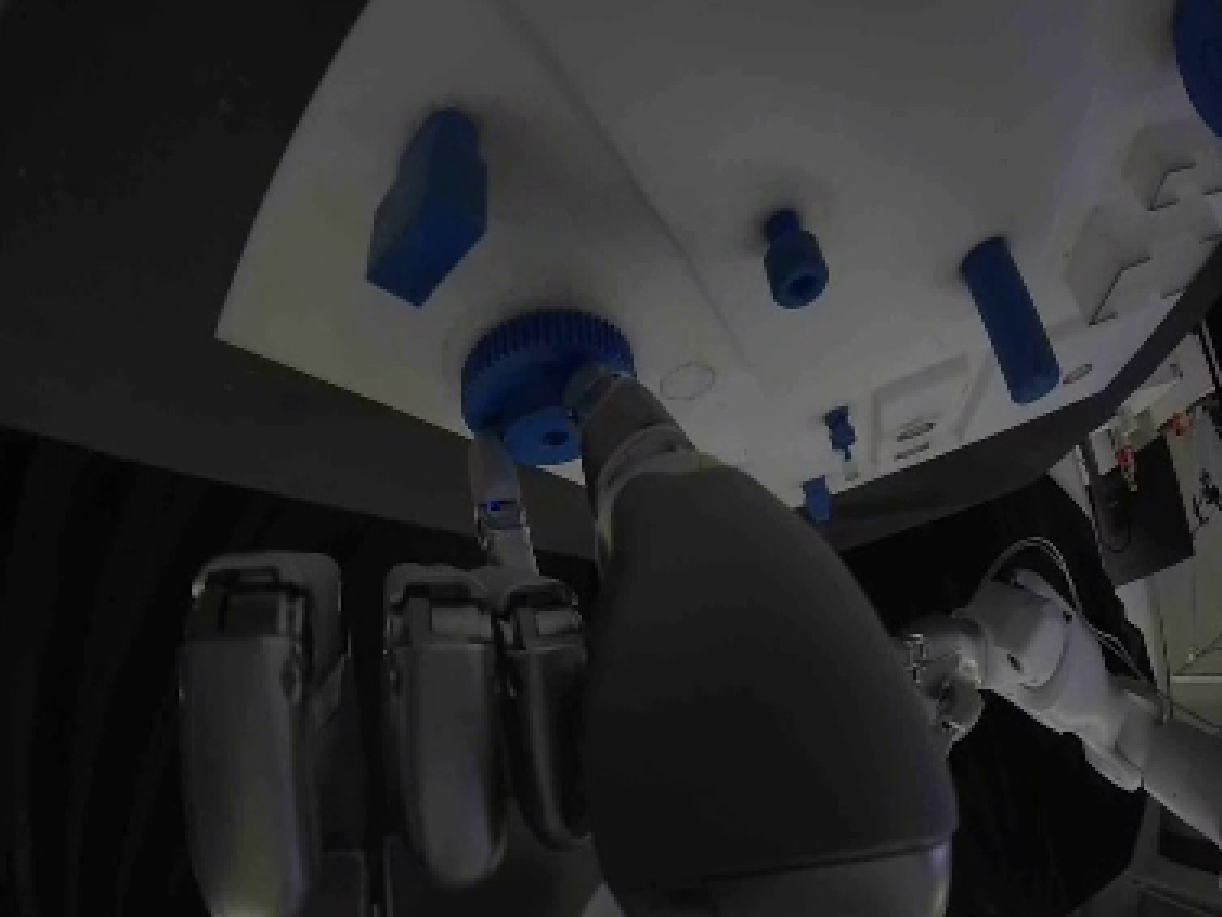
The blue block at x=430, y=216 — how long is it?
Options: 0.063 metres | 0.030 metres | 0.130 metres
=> 0.030 metres
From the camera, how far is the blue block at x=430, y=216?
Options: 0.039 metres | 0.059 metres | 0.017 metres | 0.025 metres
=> 0.059 metres
